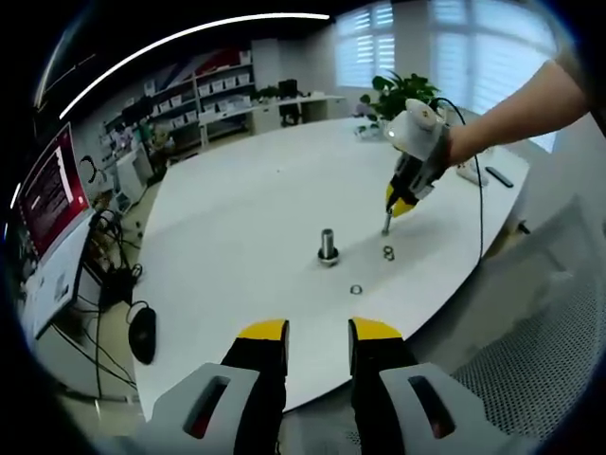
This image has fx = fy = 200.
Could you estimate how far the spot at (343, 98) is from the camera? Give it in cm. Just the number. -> 294.5
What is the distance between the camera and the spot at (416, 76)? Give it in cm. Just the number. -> 66.2
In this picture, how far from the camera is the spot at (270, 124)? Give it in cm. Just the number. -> 266.7
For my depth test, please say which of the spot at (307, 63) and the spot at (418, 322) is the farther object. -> spot at (307, 63)
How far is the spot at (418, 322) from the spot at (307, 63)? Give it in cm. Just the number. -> 545.6
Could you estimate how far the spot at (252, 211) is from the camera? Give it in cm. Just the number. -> 48.3
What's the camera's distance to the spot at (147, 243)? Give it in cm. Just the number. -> 42.6
